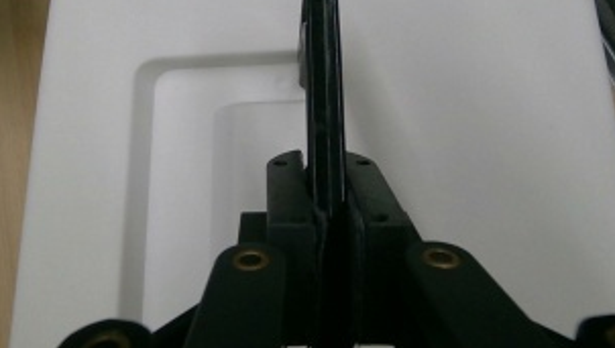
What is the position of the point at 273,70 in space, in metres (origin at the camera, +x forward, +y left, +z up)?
(0.134, 0.010, 0.032)

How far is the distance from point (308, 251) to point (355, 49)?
0.245 feet

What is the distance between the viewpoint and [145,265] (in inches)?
4.78

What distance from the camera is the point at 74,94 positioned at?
0.131 m

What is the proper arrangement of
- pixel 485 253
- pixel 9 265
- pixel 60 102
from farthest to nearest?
pixel 9 265
pixel 60 102
pixel 485 253

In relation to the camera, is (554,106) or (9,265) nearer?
(554,106)

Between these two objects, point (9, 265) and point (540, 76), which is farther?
point (9, 265)

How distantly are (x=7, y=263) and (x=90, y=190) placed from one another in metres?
0.285

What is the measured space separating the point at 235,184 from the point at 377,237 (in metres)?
0.062

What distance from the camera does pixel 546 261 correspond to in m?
0.107

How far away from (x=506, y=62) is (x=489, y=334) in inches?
3.53

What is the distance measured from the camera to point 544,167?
11.3cm

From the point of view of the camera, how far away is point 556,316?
10.3 centimetres

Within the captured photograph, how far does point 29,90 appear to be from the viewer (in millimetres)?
378

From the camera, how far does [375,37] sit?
12.9 centimetres

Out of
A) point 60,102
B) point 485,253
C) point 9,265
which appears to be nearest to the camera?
point 485,253

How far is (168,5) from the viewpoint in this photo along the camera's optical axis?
13.8cm

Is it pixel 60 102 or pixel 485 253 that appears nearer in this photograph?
pixel 485 253

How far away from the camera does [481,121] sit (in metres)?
0.119

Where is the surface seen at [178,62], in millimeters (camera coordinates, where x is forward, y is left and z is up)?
(135, 40, 35)

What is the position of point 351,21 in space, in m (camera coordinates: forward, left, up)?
(0.131, -0.013, 0.046)

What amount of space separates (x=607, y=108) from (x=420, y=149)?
1.85 inches
